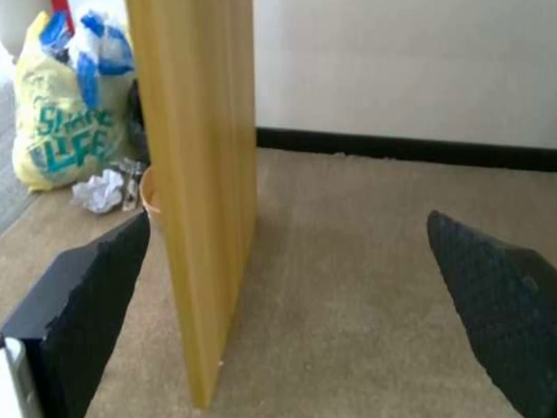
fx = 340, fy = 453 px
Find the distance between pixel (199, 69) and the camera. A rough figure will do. 15 inches
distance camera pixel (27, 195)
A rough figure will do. 34 inches
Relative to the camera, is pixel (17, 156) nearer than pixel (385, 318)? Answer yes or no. No
